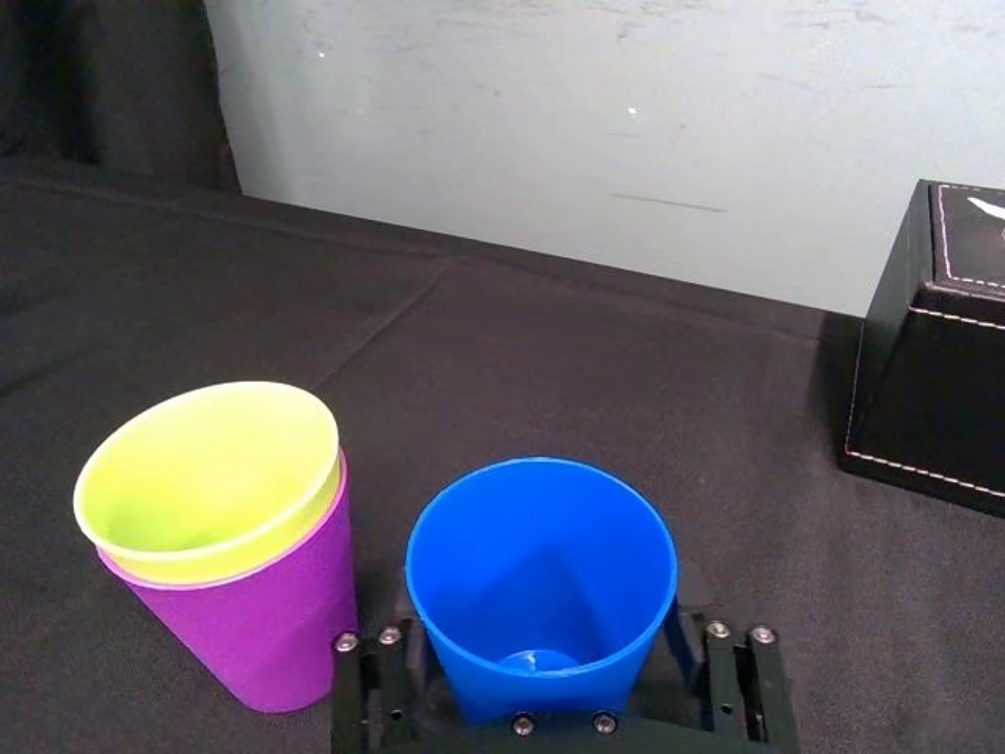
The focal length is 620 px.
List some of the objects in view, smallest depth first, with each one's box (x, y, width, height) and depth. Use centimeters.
- purple plastic cup: [99, 454, 259, 259]; 16.1 cm
- yellow plastic cup: [74, 382, 267, 202]; 18.9 cm
- black leather box: [842, 181, 163, 334]; 24.8 cm

